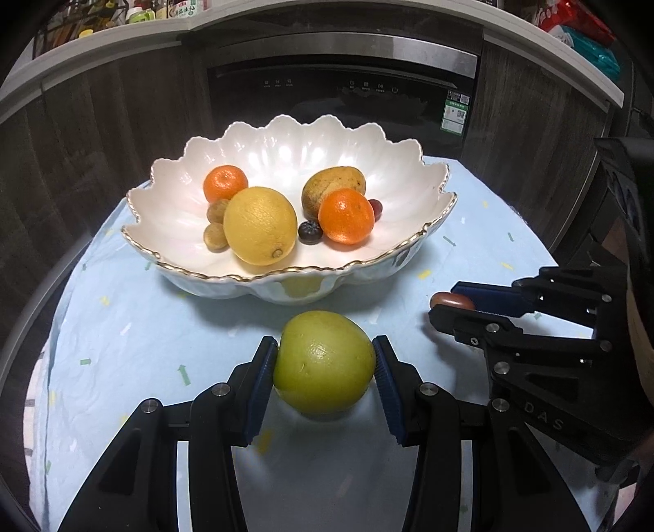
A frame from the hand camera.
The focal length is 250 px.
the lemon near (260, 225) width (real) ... 0.053 m.
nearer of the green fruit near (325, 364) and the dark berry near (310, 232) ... The green fruit.
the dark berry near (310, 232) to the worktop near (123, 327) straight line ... 0.175 m.
